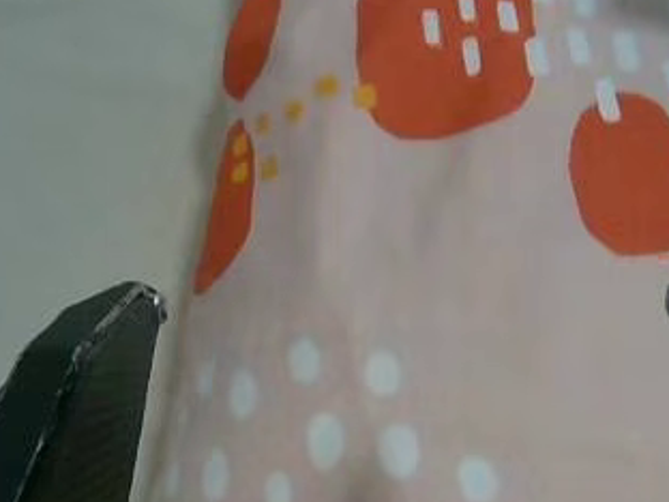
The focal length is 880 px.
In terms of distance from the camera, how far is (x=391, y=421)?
0.800 feet

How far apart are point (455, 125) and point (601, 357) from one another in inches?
3.52

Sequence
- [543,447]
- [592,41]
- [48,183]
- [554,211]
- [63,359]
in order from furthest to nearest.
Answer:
[48,183] > [592,41] > [554,211] > [543,447] > [63,359]

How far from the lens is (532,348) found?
9.55 inches

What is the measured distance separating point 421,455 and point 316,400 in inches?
1.37

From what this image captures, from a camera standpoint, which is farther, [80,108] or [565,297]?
[80,108]

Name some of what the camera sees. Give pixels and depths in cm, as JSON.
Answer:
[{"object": "orange-patched cover", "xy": [479, 200], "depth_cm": 26.7}]

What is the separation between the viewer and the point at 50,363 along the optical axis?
84 mm

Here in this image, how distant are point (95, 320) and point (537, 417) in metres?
0.166

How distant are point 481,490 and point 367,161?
0.111 m

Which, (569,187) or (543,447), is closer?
(543,447)

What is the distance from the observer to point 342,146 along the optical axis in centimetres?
29.3

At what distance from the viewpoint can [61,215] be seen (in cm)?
49.8

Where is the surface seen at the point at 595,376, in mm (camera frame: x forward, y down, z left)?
(237, 34, -71)

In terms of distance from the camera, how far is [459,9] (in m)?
0.308

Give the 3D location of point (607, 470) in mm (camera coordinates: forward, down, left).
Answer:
(228, 57, -72)

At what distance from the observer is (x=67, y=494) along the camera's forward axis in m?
0.080

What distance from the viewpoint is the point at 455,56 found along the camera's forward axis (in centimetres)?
29.7
